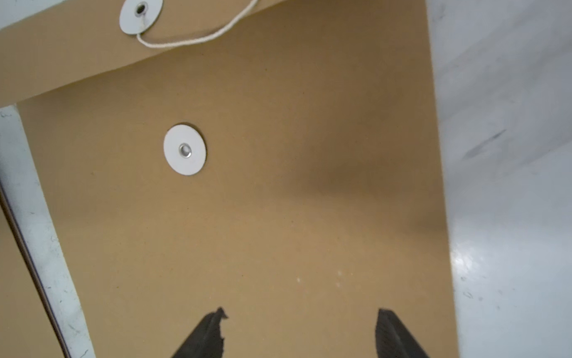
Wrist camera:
From the lens, the flap disc at pixel (x=141, y=9) is about 14 cm away.
From where the picture was taken, point (x=467, y=160) is about 11 cm away.
The depth of point (x=300, y=298) is 15 cm.
Of the two, point (x=499, y=313) and point (x=1, y=228), the one nearest the camera is point (x=499, y=313).
The vector from point (x=467, y=160) to the flap disc at pixel (x=141, y=9) has a length of 16 cm.
